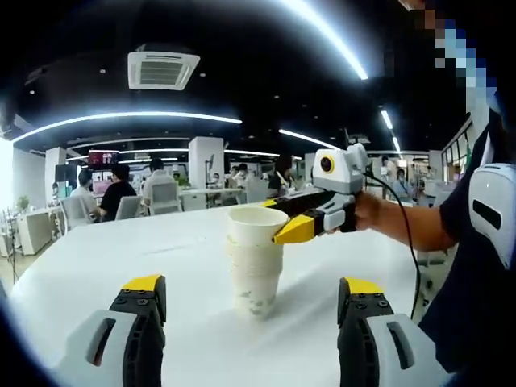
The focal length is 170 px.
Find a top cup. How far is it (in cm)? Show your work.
Location: (253, 225)
Edge pixels: (229, 225), (281, 227)
Size in pixels = sqrt((281 - 229)**2 + (227 - 225)**2) = 52 px
Real size ~ 5.5 cm
Distance from the camera = focal length * real size / size in pixels = 170 * 5.5 / 52 = 18.0 cm
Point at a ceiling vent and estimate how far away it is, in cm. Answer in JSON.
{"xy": [143, 76], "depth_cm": 155.4}
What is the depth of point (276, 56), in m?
1.751
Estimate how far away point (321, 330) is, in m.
0.170
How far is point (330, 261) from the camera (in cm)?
36.9
